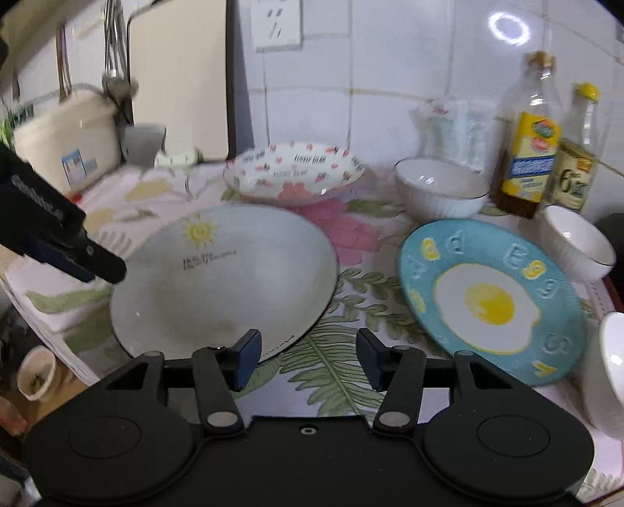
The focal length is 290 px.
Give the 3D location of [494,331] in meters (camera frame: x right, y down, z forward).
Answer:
(0.161, 0.053, 0.209)

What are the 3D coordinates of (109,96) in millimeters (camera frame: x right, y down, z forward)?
(-436, -380, 440)

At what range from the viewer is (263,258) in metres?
0.268

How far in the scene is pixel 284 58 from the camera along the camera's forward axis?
1.270 ft

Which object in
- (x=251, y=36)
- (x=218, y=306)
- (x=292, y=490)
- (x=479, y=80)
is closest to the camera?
(x=292, y=490)

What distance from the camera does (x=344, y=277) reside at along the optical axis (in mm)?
272

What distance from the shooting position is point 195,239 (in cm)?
28.0

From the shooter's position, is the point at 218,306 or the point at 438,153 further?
the point at 438,153

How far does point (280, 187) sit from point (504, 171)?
0.339 m

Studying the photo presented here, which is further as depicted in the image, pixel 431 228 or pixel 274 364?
pixel 431 228

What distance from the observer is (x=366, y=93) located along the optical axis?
0.390 meters

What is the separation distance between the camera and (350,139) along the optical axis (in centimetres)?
45.2

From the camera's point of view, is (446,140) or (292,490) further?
(446,140)

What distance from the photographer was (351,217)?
34.5cm

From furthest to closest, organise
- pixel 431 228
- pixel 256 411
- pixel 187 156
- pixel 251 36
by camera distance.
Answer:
pixel 187 156 → pixel 251 36 → pixel 431 228 → pixel 256 411

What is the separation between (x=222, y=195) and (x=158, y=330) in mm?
251

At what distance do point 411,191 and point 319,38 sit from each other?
0.976 ft

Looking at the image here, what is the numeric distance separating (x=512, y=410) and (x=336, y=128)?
481 millimetres

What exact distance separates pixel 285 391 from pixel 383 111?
1.377 feet

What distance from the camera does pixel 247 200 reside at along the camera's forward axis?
0.386 meters

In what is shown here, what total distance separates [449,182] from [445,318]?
0.206m

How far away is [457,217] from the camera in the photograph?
0.929 ft

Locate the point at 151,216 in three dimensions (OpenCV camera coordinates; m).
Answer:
(-0.226, -0.077, 0.374)
